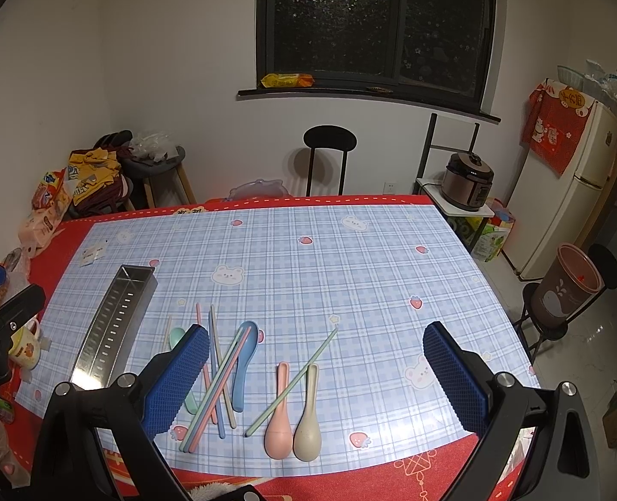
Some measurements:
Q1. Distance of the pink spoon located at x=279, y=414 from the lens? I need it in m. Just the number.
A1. 0.310

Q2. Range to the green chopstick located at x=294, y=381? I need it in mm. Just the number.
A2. 355

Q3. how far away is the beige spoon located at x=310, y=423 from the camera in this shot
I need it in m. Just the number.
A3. 0.301

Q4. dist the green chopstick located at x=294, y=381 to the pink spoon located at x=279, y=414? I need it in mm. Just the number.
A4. 58

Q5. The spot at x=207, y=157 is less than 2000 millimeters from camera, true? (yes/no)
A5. yes

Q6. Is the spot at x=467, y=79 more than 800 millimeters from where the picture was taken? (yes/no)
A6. yes

